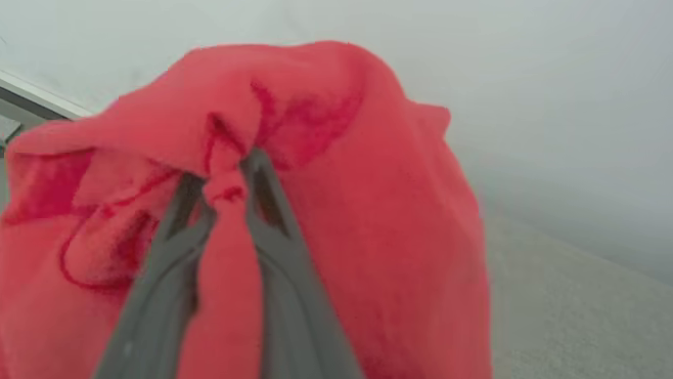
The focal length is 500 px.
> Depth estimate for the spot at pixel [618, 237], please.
53.3 centimetres
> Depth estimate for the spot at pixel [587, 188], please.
50.2 centimetres
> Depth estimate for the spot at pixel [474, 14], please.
40.9 centimetres
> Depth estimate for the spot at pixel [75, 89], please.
60.1 centimetres
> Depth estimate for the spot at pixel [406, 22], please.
42.6 centimetres
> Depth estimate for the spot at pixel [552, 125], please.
46.4 centimetres
